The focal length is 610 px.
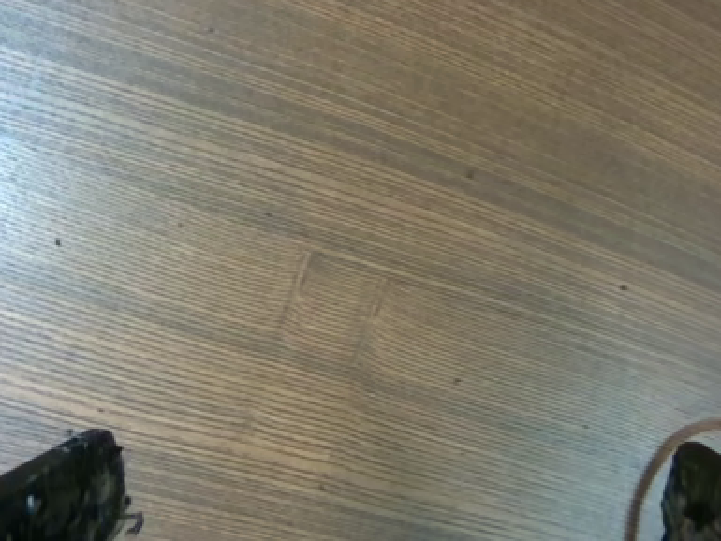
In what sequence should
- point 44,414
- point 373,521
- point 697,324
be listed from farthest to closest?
point 697,324 > point 373,521 > point 44,414

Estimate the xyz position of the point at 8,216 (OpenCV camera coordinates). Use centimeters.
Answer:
(-14.0, -2.2, 25.1)

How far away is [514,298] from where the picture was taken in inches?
11.40

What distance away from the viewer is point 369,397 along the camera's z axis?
27.6 centimetres

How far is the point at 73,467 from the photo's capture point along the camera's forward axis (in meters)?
0.085

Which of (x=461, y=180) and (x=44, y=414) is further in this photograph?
(x=461, y=180)

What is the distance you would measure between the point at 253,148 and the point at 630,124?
19.0 cm

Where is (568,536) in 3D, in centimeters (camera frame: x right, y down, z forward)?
(10.2, 13.0, 29.3)

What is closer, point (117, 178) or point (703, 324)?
point (117, 178)

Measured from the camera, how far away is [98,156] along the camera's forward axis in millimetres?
257

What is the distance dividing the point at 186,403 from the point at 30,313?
2.80 inches

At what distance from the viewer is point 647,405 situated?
0.302 m

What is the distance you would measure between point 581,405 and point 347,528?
0.127 metres

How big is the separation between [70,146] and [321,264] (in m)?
0.114

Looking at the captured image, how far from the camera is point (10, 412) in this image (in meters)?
0.250

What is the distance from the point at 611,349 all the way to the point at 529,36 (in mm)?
162

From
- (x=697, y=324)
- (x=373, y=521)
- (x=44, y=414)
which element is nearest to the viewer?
(x=44, y=414)

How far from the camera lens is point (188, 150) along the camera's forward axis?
0.865 feet

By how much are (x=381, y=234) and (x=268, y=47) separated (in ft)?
0.318

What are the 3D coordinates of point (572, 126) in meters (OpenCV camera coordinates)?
(0.106, -0.072, 0.296)

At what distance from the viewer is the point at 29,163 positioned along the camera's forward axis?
9.94 inches

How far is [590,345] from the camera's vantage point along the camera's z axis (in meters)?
0.297
